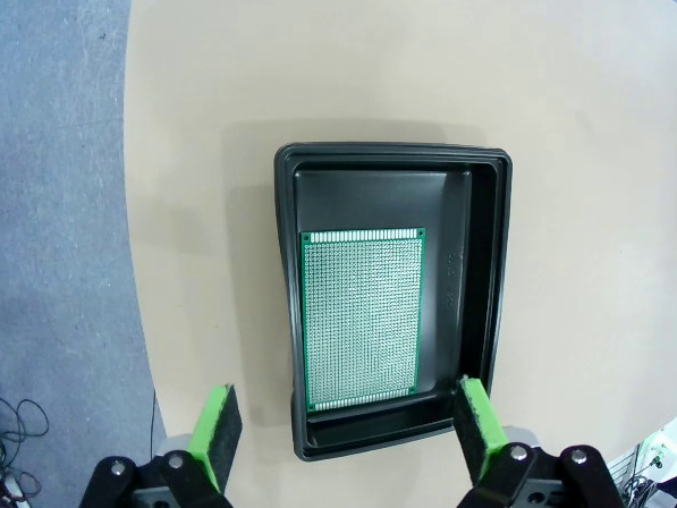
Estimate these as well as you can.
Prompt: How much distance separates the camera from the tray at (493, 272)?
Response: 9.5 inches.

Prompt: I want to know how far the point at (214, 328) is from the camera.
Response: 9.2 inches.

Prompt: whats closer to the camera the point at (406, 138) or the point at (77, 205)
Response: The point at (406, 138).

